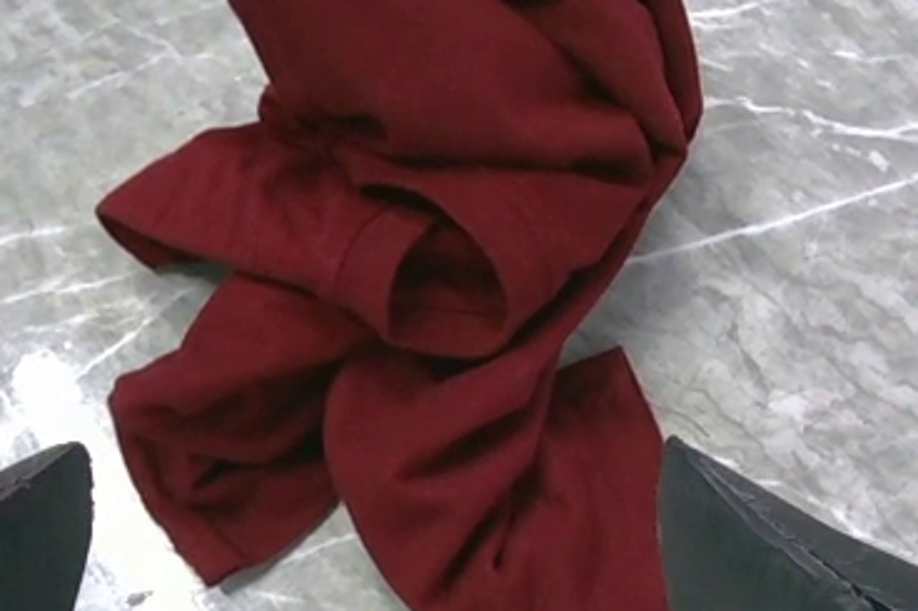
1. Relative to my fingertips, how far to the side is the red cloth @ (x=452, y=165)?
1.9 centimeters right
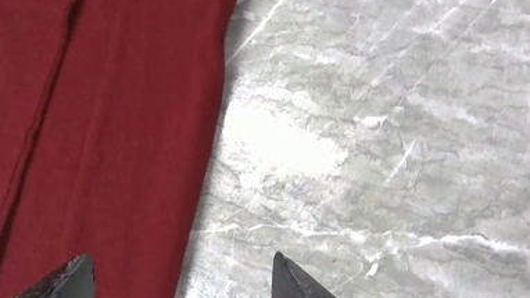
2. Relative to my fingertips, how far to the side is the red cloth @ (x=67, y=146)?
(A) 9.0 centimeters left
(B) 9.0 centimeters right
A
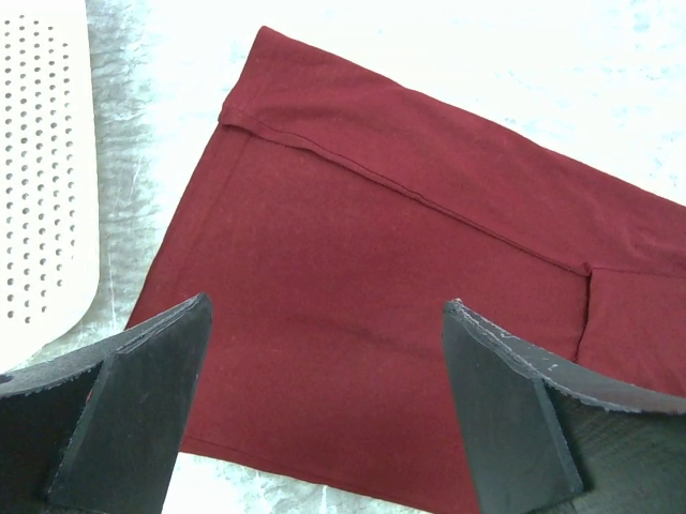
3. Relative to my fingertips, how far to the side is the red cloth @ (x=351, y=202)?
1.2 centimeters right
